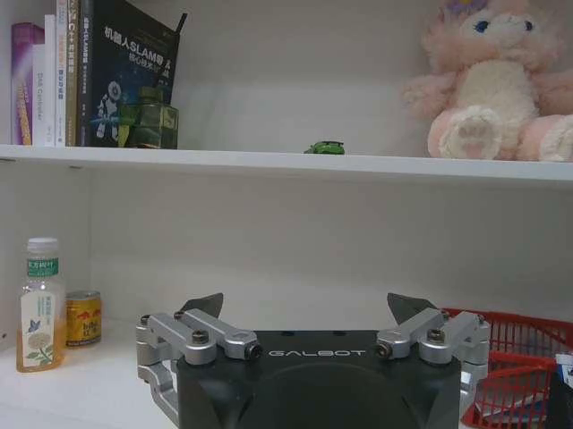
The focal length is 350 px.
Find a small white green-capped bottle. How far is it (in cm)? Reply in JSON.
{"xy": [38, 304], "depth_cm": 52.8}
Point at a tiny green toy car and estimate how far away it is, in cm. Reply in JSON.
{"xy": [324, 147], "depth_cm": 44.9}
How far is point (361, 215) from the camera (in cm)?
63.8
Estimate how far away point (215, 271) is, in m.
0.707
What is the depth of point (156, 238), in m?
0.732
